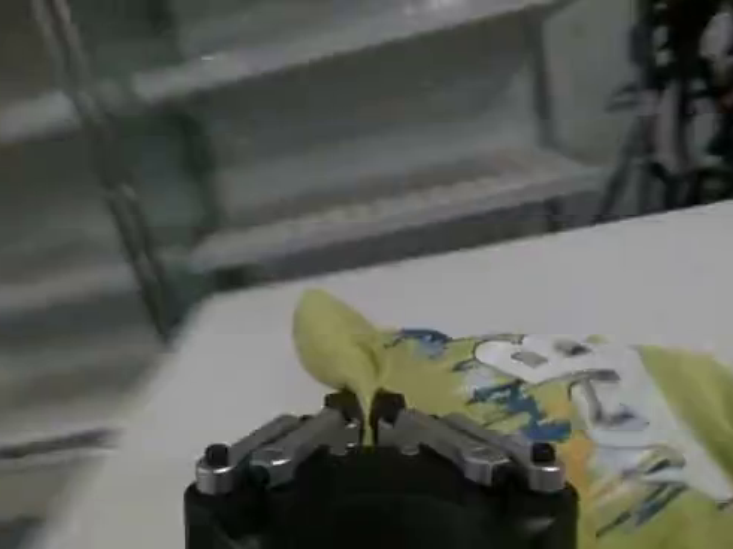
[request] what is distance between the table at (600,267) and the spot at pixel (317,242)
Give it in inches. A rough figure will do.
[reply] 25 in
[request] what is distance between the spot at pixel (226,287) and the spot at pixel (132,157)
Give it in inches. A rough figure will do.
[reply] 21 in
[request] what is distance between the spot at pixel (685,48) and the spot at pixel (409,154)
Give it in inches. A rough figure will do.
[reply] 25 in
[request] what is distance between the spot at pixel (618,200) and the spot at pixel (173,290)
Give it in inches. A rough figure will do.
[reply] 46 in
